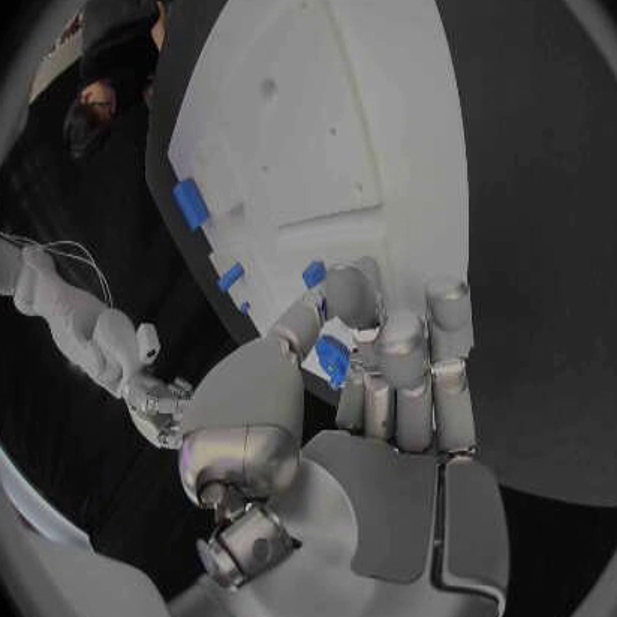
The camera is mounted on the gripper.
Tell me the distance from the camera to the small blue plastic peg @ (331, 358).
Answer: 23.3 cm.
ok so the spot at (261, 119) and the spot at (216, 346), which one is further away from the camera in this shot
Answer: The spot at (216, 346).
